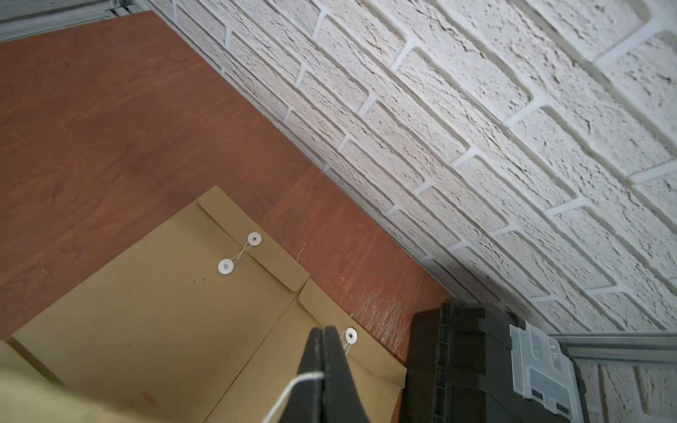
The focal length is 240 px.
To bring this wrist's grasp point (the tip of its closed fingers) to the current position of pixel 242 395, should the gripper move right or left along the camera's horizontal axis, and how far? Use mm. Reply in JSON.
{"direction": "left", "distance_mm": 120}

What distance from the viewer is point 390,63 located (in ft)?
1.093

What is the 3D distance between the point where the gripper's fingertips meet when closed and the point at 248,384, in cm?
33.1

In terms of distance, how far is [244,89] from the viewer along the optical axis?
525 millimetres

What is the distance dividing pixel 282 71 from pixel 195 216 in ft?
0.947

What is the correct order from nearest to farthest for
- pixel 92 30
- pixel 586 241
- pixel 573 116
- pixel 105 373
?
1. pixel 573 116
2. pixel 105 373
3. pixel 586 241
4. pixel 92 30

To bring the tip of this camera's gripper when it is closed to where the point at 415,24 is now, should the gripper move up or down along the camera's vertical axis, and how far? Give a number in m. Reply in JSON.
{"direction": "up", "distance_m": 0.260}

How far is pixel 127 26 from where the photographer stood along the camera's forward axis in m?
0.506

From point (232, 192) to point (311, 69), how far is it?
0.816 ft

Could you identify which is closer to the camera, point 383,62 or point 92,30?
point 383,62

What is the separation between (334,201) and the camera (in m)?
0.535

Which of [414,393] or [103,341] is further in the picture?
[414,393]

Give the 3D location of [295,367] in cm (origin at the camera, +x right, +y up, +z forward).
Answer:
(-4.9, -23.5, 37.4)

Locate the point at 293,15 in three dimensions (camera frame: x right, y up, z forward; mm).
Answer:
(-51, 275, 365)

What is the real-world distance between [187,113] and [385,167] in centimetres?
41.0

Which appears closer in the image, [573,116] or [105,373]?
[573,116]

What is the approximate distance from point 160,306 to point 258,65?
0.424 metres

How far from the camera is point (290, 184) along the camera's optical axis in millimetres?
508

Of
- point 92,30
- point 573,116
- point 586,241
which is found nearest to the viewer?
point 573,116

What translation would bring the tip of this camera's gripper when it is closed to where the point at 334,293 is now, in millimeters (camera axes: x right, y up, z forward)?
(15, -101, 355)

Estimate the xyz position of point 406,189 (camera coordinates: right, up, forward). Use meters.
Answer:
(0.153, 0.033, 0.457)

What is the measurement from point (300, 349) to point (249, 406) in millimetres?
96

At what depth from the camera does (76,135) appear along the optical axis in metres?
0.386

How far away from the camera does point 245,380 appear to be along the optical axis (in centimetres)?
34.3

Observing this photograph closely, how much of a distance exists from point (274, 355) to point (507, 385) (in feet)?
1.050

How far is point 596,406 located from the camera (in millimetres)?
380

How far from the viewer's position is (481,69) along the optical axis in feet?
0.940
